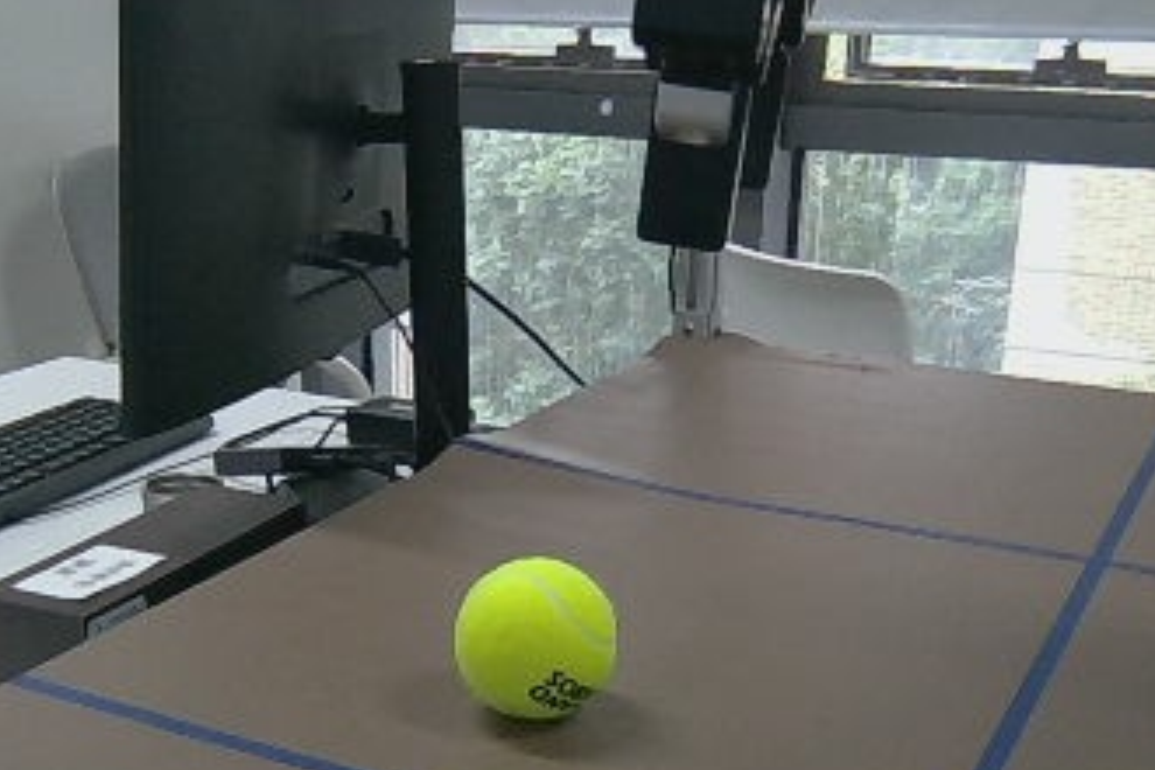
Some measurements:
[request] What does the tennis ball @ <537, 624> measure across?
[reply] Approx. 2.6 in.
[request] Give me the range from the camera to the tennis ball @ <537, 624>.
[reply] Approx. 26.1 in.
